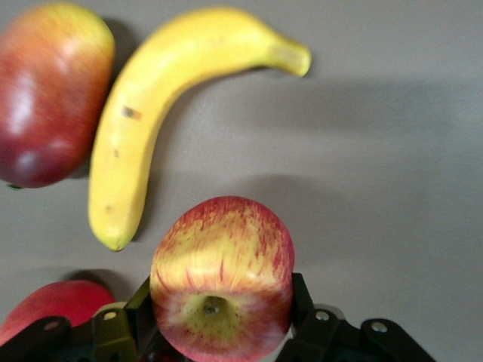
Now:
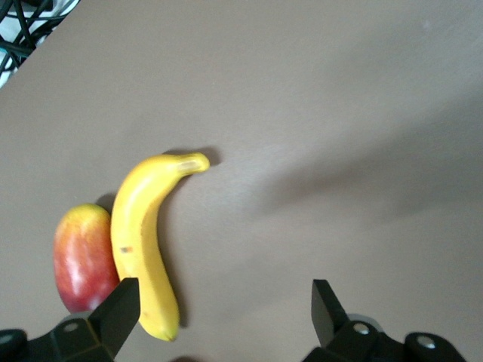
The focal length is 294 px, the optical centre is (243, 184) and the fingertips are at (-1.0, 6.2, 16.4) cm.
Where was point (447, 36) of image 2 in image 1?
out of view
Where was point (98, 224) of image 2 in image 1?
[101, 54]
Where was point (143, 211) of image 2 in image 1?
[187, 76]
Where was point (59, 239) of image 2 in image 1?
[25, 35]
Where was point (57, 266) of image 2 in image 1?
[1, 75]
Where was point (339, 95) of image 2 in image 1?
out of view
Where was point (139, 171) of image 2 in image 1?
[217, 19]
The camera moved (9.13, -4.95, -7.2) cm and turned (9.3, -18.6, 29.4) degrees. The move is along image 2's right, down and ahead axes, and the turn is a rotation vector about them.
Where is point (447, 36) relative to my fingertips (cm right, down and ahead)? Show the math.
In image 1: out of view, so can't triangulate
Depth ~ 19.3 cm
Right of the camera ~ 13.6 cm
Down from the camera ~ -9.8 cm
From the fingertips = (right, down, depth) - fingertips = (13.6, -9.8, 19.3) - (-1.0, 6.2, 16.4) = (14.6, -16.0, 2.9) cm
Would the fingertips close on that exact spot? no
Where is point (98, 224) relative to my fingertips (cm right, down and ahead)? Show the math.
In image 1: (101, 54)
Lens distortion: small
Without the rotation = (101, 54) rotated by (-9.3, 18.6, -29.4) degrees = (179, 168)
Disparity in x = 179 - 98 = 81 px
Pixels from centre = 179 - 243 = -64 px
Depth = (focal length * move right - pixels from centre * move ahead) / disparity = (294 * 9.13 - (-64) * (-7.2)) / 81 = (2684.22 - 460.8) / 81 = 2223.42 / 81 = 27.4 cm
Right of the camera ~ -13.7 cm
Down from the camera ~ 3.8 cm
From the fingertips = (right, down, depth) - fingertips = (-13.7, 3.8, 27.4) - (-1.0, 6.2, 16.4) = (-12.7, -2.4, 11.0) cm
Would the fingertips close on that exact spot? no
